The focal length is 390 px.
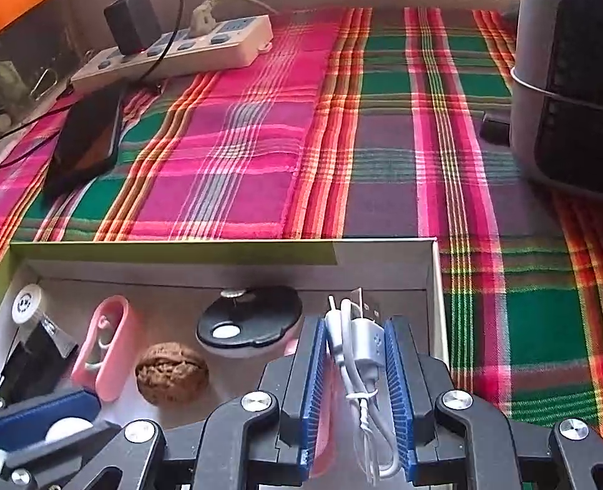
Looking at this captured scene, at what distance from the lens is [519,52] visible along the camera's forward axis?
0.137 m

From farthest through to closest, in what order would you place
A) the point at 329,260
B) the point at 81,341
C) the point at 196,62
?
the point at 196,62 → the point at 81,341 → the point at 329,260

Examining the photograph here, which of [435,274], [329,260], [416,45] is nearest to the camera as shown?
[435,274]

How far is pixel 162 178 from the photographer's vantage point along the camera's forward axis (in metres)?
0.242

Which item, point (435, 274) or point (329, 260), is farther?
point (329, 260)

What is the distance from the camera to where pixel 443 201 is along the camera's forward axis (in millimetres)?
185

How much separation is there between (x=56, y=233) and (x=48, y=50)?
15.90 inches

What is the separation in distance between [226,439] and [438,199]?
158mm

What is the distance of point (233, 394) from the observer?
0.146m

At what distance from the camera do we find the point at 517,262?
15.5cm

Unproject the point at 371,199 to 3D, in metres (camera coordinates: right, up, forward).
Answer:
(0.036, 0.024, 0.196)

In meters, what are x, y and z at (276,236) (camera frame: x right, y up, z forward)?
(-0.012, 0.004, 0.192)

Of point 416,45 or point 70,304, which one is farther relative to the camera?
point 416,45

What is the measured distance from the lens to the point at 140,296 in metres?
0.185

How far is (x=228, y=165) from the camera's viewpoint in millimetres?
235

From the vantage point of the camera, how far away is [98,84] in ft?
1.230

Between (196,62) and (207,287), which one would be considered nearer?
(207,287)

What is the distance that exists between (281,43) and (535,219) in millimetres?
295

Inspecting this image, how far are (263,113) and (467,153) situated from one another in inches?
5.59

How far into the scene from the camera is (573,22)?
0.102 metres

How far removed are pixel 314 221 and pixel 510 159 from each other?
11.9cm

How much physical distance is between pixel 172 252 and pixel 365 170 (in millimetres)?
113

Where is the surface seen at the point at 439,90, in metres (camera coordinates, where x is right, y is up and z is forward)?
(0.098, 0.112, 0.249)
